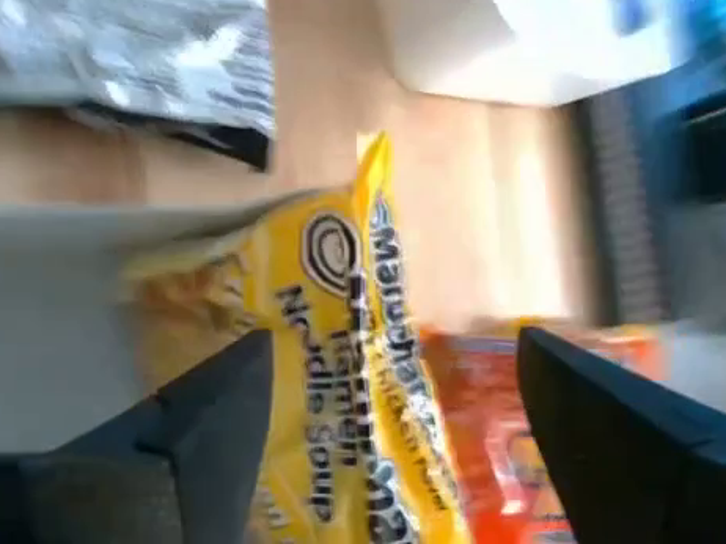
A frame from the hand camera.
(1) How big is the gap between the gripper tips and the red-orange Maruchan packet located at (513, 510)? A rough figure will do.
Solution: ~17 cm
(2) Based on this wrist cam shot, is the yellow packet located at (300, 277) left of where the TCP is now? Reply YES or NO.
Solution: YES
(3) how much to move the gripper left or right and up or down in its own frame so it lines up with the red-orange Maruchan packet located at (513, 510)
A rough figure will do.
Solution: right by 6 cm, then down by 13 cm
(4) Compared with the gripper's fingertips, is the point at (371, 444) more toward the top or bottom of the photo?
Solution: bottom
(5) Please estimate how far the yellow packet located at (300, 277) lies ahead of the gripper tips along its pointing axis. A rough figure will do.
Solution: ~4 cm
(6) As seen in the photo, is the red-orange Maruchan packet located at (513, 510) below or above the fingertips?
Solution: below
